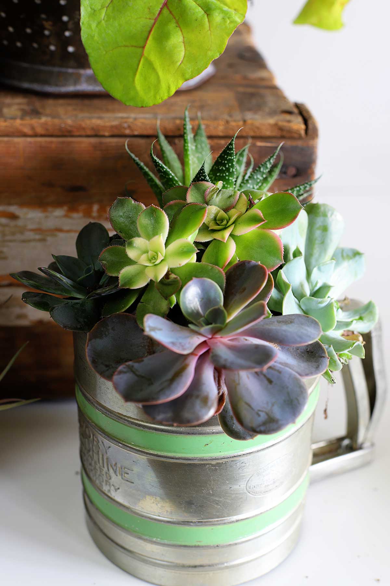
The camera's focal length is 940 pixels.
I need the width of the succulent arrangement at (212, 292). Report lengths in cm. Number only.
16.6
What is the direct line distance between the dark green succulent leaf at (189, 150) and the sifter metal handle at (357, 412) in cm? Number only.
19.9
Can you estimate how wide the sifter metal handle at (357, 412) actually is in cm? Number only.
2.0
